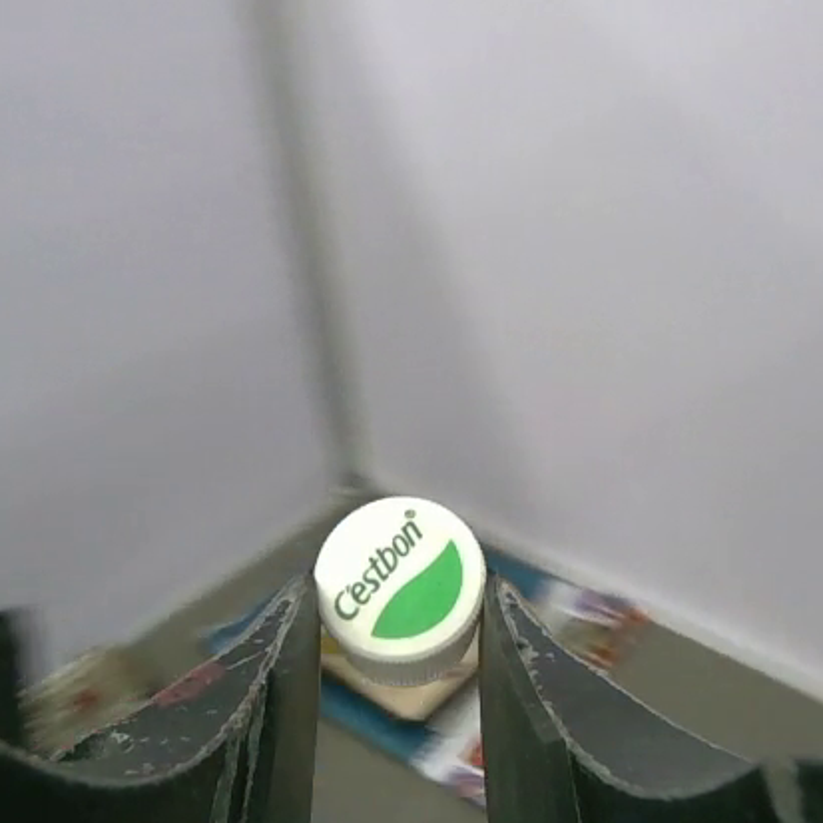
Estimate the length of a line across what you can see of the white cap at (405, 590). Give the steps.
Physical size ≈ 2.9 cm
Endpoints: (317, 590), (483, 590)
Apparent size = 483 − 317 = 166 px
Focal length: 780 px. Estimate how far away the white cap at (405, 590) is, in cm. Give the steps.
Depth = focal length × physical size ÷ apparent size = 780 × 2.9 ÷ 166 = 13.6 cm
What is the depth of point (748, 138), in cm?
60.5
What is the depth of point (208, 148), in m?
0.86
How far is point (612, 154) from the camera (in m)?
0.68
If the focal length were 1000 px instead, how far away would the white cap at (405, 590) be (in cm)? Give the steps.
Depth = focal length × physical size ÷ apparent size = 1000 × 2.9 ÷ 166 = 17.5 cm
